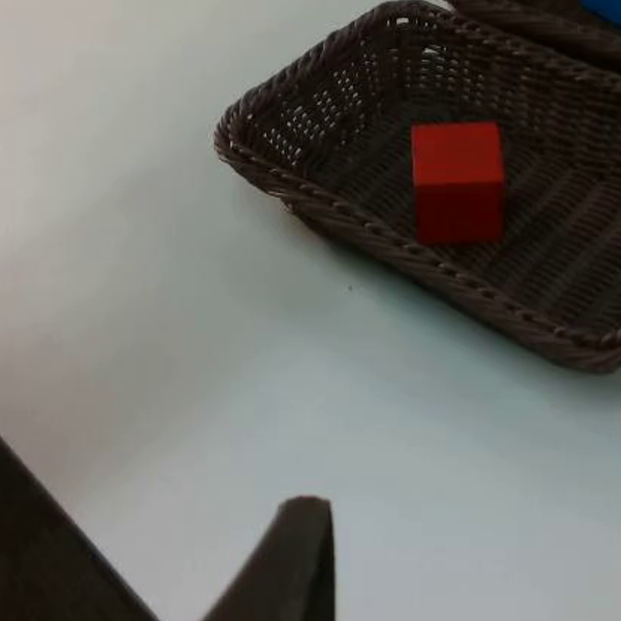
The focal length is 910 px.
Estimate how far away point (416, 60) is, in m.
0.62
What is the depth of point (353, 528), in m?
0.43
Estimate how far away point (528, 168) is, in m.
0.57
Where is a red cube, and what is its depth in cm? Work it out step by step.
Pixel: (458, 165)
Opposite edges: (456, 124), (462, 242)
Apparent size = sqrt((462 - 456)^2 + (242 - 124)^2) = 118 px
Actual size: about 6.7 cm
Distance from the camera = focal length * actual size / apparent size = 910 * 6.7 / 118 = 51.7 cm
